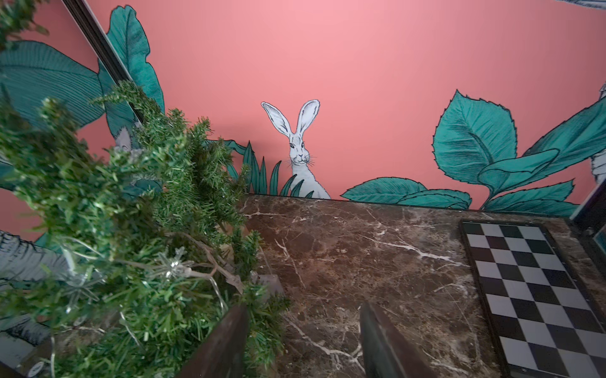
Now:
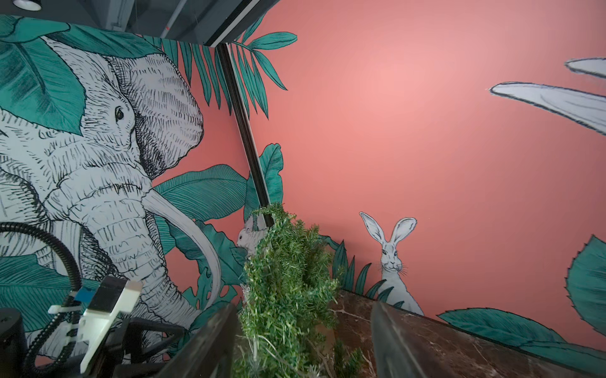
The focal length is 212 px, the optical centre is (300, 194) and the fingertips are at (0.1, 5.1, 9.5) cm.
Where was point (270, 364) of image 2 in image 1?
[110, 271]
